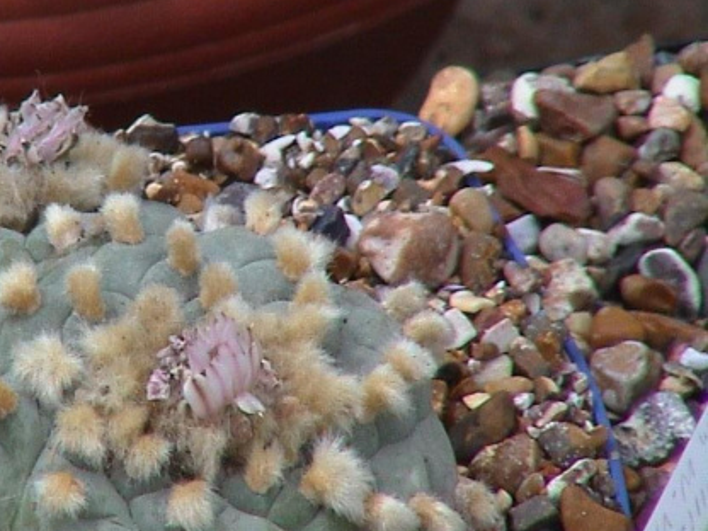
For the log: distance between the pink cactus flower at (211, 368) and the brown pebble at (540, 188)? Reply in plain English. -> They're about 12.2 centimeters apart.
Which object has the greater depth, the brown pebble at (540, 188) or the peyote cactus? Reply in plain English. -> That's the brown pebble.
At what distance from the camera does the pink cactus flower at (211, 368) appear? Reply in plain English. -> Roughly 28.9 centimeters from the viewpoint.
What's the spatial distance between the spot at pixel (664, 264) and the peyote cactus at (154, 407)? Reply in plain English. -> Close to 12.7 centimeters.
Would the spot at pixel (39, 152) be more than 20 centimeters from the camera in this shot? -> yes
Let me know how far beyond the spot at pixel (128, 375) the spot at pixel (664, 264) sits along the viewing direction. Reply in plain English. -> My estimate is 8.2 centimeters.
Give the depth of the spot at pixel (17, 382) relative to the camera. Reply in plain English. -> The spot at pixel (17, 382) sits about 30.5 centimeters away.
